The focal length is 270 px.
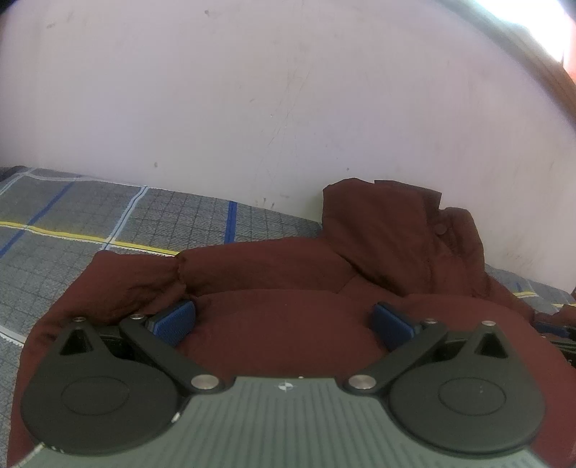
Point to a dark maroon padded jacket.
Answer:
(288, 274)

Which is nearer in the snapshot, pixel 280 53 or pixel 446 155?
pixel 280 53

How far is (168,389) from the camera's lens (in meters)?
0.054

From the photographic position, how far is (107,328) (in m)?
0.083

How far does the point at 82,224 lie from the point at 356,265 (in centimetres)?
26.0

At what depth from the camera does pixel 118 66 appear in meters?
0.201

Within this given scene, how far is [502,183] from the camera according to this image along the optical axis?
0.298 m

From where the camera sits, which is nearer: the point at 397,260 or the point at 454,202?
the point at 397,260

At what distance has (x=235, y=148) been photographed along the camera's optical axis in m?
0.267

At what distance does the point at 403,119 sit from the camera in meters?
0.258

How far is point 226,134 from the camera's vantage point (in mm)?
258

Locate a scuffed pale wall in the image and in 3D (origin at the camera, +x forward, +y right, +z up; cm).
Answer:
[252,90], at (23.7, -3.3, 15.1)

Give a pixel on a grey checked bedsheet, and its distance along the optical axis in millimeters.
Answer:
[108,223], 218 millimeters

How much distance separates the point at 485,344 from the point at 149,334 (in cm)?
12.1

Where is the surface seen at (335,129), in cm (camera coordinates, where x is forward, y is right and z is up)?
(26.2, 5.2, 11.9)

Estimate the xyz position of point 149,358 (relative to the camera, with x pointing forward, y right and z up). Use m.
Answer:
(0.068, -0.041, -0.035)

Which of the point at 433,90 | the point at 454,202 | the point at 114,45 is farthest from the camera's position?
the point at 454,202

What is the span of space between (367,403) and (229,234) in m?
0.216

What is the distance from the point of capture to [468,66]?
0.714 ft

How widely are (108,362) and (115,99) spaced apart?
0.285 metres
